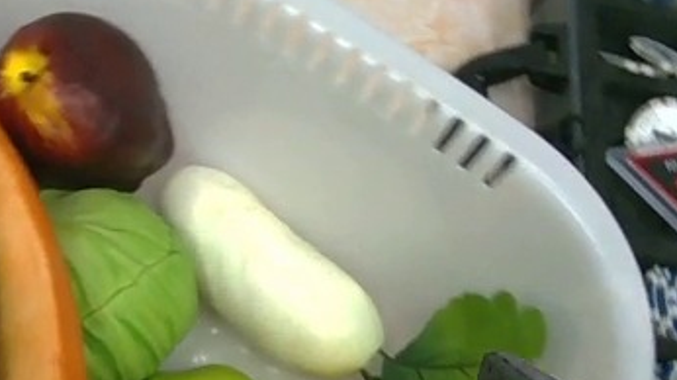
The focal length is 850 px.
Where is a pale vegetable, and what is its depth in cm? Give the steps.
Position in the image: (282, 294)
Edges: (162, 191), (365, 364)
Span in the image = √((365 - 162)² + (364 - 191)²) = 267 px
Actual span ≈ 12.4 cm
Depth = focal length · actual span / span in the image = 850 · 12.4 / 267 = 39.5 cm
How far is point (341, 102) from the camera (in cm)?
34.0
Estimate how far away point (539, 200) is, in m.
0.314
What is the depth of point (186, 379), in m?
0.352
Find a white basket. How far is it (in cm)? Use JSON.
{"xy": [404, 175], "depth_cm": 35.4}
